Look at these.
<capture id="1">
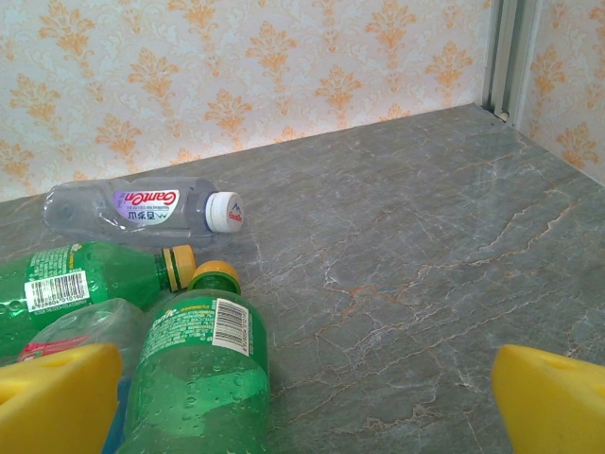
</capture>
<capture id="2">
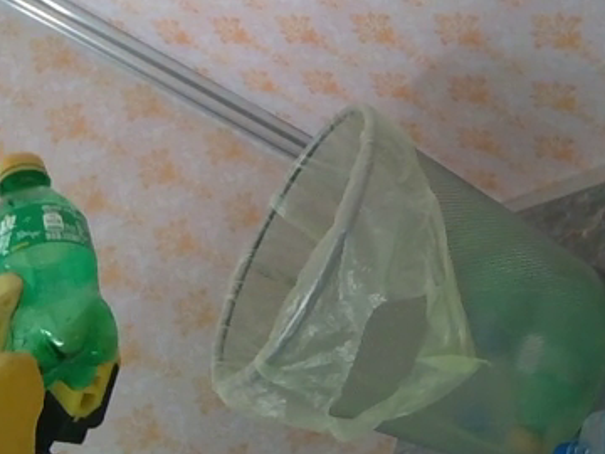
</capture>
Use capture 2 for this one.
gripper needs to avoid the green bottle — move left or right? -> right
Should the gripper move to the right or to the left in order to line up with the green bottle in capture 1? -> left
